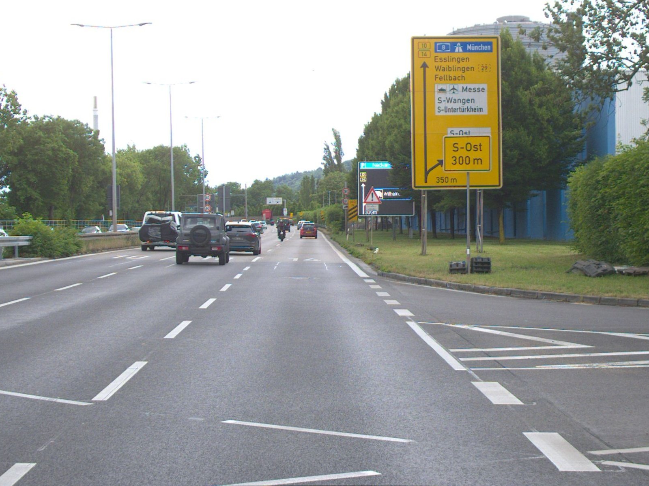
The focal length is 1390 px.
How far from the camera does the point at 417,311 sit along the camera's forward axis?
908 inches

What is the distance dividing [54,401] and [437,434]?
3371 millimetres

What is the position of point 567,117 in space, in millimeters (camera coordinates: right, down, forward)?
(12300, -6299, 70313)

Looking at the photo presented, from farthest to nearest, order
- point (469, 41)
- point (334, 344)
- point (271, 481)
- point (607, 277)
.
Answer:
point (469, 41) > point (607, 277) > point (334, 344) > point (271, 481)

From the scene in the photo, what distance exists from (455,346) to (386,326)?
2.92 meters

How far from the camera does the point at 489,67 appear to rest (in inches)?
1977

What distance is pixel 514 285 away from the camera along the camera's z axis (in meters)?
29.2

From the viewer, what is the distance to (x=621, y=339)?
59.6ft

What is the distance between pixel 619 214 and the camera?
124 feet

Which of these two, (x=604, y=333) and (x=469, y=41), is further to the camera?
(x=469, y=41)

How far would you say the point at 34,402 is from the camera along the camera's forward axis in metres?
11.6

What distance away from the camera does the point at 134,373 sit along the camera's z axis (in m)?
13.6

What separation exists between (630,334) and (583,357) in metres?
3.45

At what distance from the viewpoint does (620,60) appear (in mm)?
44445

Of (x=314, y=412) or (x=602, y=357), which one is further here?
(x=602, y=357)

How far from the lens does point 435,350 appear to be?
648 inches

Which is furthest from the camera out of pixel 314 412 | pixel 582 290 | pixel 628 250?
pixel 628 250

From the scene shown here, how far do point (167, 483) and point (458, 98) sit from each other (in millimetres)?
42901

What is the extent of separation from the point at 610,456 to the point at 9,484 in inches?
155

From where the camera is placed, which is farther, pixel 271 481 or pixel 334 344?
pixel 334 344

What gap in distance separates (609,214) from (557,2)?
6.25 metres

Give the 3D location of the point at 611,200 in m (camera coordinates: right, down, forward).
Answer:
(7.88, -1.17, 38.27)

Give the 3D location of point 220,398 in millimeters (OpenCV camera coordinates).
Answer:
(-902, 1341, 12025)
